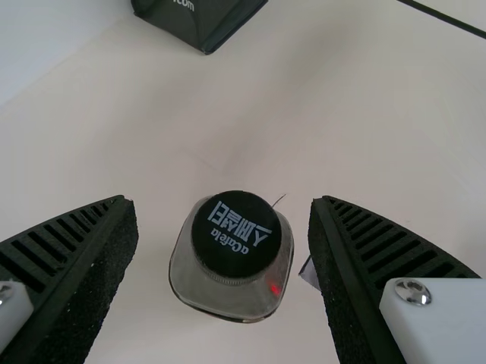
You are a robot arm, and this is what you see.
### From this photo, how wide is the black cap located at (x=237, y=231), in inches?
My estimate is 1.5 inches.

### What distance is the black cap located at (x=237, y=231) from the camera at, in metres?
Maybe 0.124 metres.

